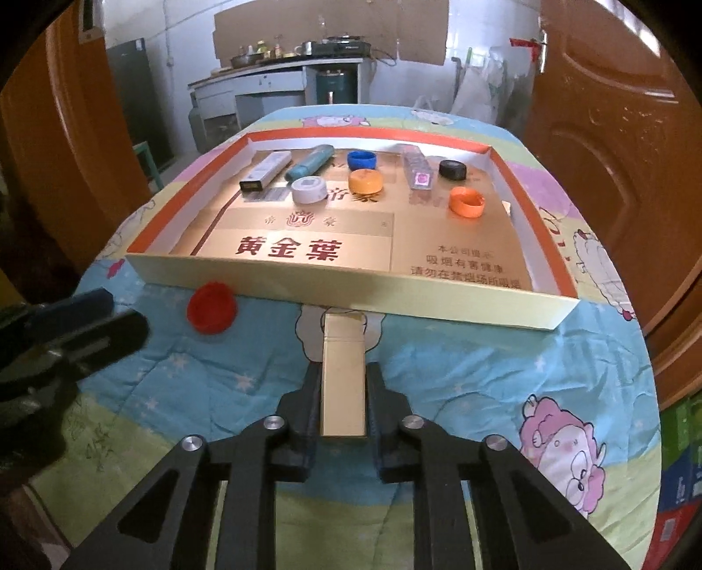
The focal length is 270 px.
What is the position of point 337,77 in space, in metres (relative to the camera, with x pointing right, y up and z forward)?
(-0.053, 1.349, 1.230)

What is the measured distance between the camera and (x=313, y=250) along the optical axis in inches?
7.05

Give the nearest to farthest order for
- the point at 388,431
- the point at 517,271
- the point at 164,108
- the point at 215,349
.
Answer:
1. the point at 388,431
2. the point at 215,349
3. the point at 517,271
4. the point at 164,108

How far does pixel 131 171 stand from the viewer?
0.221 m

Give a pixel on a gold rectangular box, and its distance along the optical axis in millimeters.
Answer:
[342, 337], 120 millimeters

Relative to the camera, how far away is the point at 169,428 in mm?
109

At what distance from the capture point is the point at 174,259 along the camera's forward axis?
0.140 metres

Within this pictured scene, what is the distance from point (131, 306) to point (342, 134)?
0.904ft

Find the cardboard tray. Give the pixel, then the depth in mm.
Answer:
(351, 291), 137 mm

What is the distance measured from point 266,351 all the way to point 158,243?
0.139 m

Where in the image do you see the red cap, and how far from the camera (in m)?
(212, 308), 0.146 m

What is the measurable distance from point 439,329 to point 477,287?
33 mm

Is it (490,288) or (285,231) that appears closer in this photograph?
(490,288)

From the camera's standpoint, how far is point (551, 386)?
11.4 cm

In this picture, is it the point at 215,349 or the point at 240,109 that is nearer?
the point at 215,349

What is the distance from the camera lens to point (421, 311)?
5.52 inches

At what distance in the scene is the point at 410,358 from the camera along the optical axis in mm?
131

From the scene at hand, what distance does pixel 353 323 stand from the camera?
12.5cm

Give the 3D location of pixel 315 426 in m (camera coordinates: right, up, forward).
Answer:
(-0.010, -0.042, 0.084)

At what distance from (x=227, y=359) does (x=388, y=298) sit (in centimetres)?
9.2
